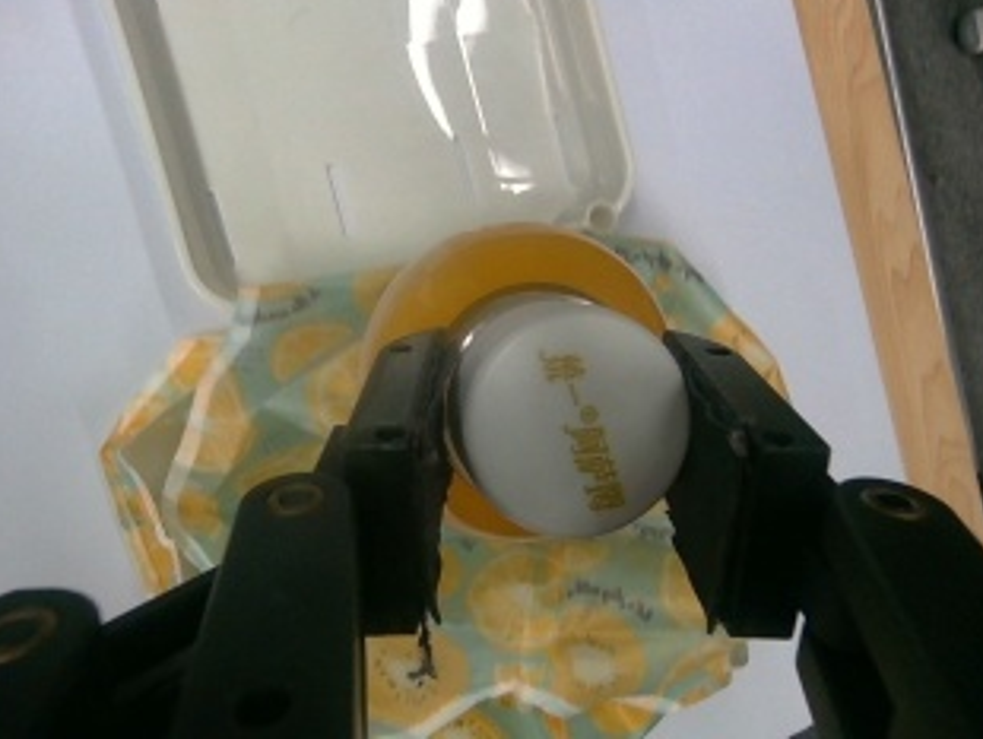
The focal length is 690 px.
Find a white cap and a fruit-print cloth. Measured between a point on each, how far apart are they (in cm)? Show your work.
White cap: at (572, 413), depth: about 8.9 cm
Fruit-print cloth: at (575, 651), depth: about 28.5 cm
Difference across the image: about 11.7 cm
Depth difference = 28.5 - 8.9 = 19.6 cm
Straight-line distance = sqrt(difference across the image^2 + depth difference^2) = sqrt(11.7^2 + 19.6^2) = 22.8 cm
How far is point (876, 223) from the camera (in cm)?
43.3
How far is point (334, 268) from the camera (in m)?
0.325
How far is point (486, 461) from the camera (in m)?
0.089
